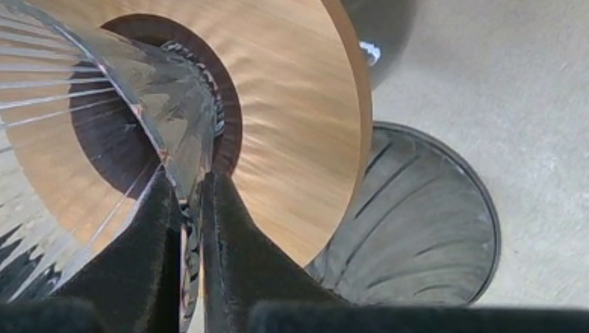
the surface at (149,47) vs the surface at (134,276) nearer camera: surface at (134,276)
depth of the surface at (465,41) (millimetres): 286
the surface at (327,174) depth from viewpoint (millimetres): 169
